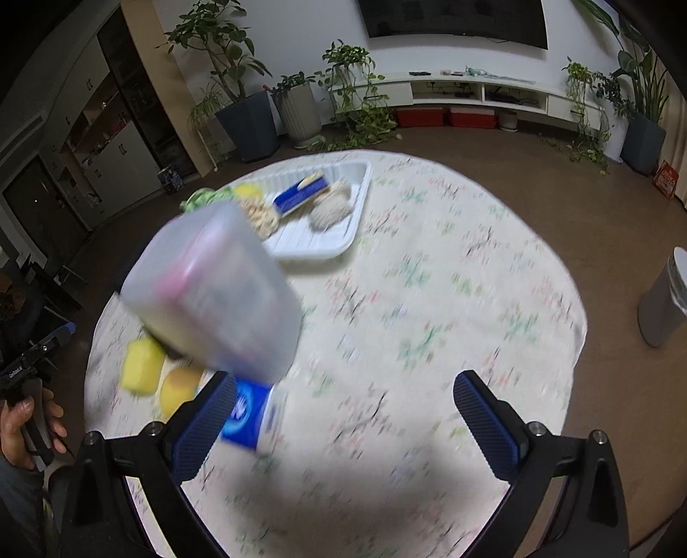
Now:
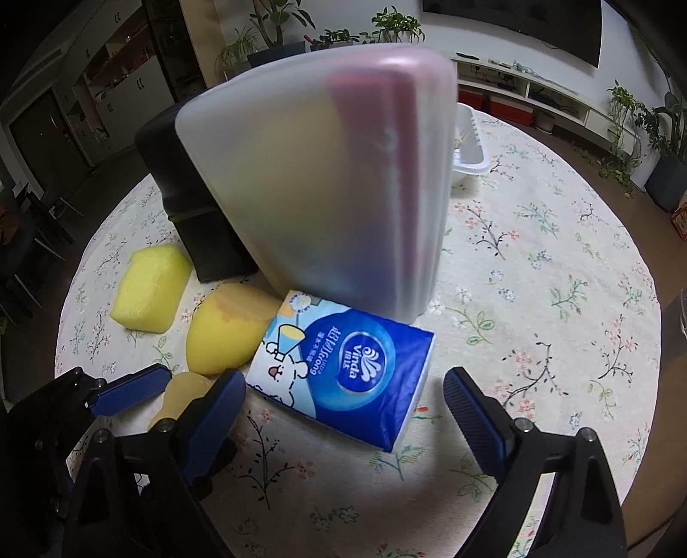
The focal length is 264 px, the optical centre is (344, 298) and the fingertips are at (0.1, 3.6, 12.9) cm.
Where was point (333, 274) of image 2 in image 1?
[219, 362]
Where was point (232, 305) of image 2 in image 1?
[177, 380]
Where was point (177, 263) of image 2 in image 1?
[155, 351]
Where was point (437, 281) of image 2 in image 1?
[297, 353]
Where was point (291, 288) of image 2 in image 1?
[205, 367]
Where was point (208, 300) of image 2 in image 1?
[167, 378]
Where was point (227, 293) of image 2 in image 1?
[175, 373]
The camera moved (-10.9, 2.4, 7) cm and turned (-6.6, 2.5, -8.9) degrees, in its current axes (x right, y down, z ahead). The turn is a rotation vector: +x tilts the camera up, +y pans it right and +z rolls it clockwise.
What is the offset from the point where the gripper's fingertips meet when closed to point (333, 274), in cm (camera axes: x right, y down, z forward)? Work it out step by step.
Same point in image 1: (219, 362)
Lens distortion: too large to triangulate
Depth ≈ 11.0 cm
Right of the camera = (x − centre x) × depth / focal length = (333 − 344) × 11.0 / 264 = -0.5 cm
Down from the camera = (y − centre y) × depth / focal length = (274 − 298) × 11.0 / 264 = -1.0 cm
From the fingertips = (right, down, depth) − fingertips = (-0.5, -1.0, 11.0) − (0.1, 3.6, 12.9) = (-0.6, -4.6, -1.9) cm
Between the fingers? no
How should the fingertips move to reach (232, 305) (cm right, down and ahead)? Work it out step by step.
Same point in image 1: (177, 380)
Lens distortion: too large to triangulate
Depth ≈ 11.8 cm
Right of the camera ≈ -5.3 cm
Down from the camera ≈ 0.3 cm
From the fingertips = (right, down, depth) − fingertips = (-5.3, 0.3, 11.8) − (0.1, 3.6, 12.9) = (-5.4, -3.3, -1.1) cm
Between the fingers? no
